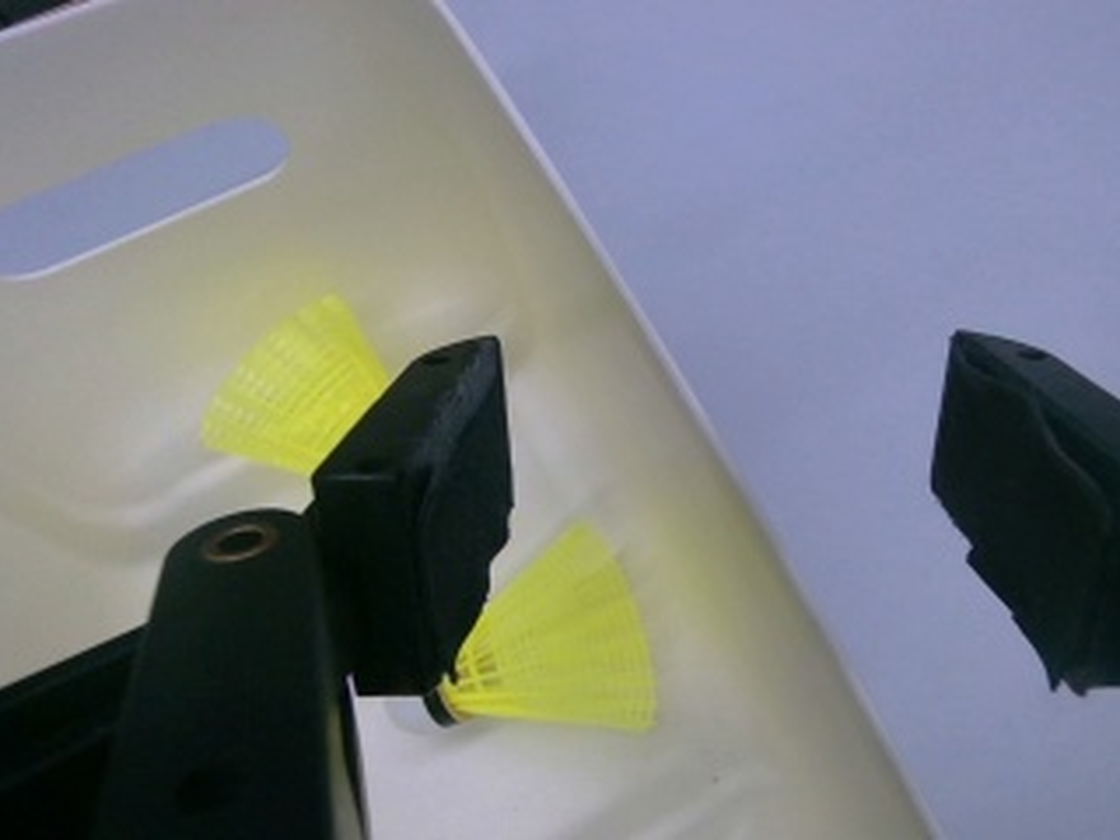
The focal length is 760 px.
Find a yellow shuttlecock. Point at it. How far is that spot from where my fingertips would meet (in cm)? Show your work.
Where the fingertips would meet: pixel (705, 387), depth ≈ 10.8 cm
Yellow shuttlecock: pixel (309, 379), depth ≈ 23.3 cm
Forward = object depth − fingertip depth = 23.3 − 10.8 = 12.5 cm
Right of the fingertips ≈ -11.6 cm
Down from the fingertips ≈ -0.8 cm
Total distance = √(forward² + right² + down²) = √(12.5² + (-11.6)² + (-0.8)²) = 17.1 cm
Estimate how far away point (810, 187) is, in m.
0.323
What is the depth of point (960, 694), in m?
0.267
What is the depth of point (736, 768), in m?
0.253
